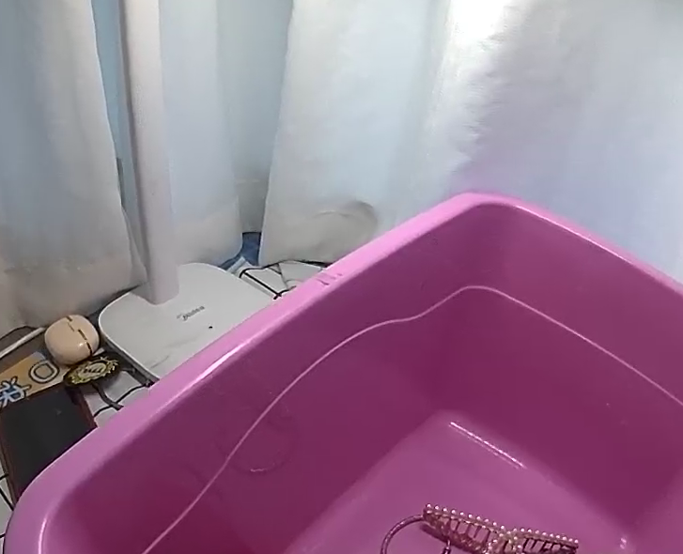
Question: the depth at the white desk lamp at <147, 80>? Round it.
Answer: About 15 inches

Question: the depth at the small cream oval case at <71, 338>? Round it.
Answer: About 18 inches

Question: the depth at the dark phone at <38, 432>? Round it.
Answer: About 15 inches

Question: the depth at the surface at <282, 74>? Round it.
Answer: About 19 inches

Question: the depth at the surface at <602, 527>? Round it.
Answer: About 15 inches

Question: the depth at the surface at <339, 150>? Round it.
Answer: About 20 inches

